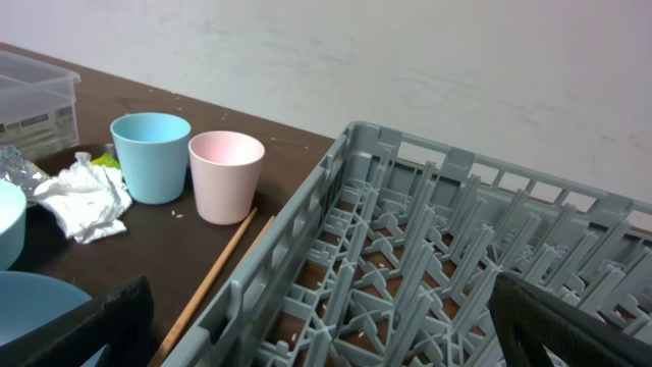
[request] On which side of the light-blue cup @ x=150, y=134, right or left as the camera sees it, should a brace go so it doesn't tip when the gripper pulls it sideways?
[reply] right
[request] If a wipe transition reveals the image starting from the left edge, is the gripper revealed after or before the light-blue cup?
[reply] after
